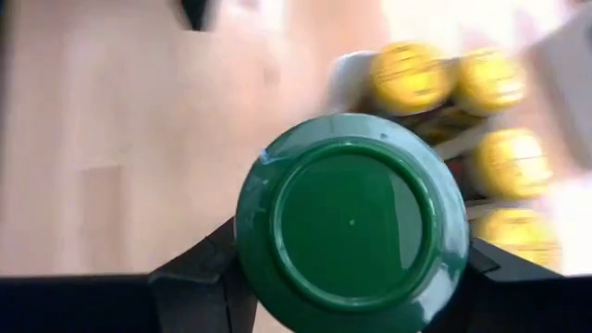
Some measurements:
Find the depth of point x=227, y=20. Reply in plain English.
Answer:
From where the picture was taken, point x=227, y=20 is about 31.4 cm away.
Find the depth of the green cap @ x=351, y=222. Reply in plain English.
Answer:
From where the picture was taken, the green cap @ x=351, y=222 is about 6.1 cm away.
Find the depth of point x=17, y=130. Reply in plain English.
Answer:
From where the picture was taken, point x=17, y=130 is about 24.8 cm away.
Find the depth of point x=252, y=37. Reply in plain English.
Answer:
From where the picture was taken, point x=252, y=37 is about 31.3 cm away.
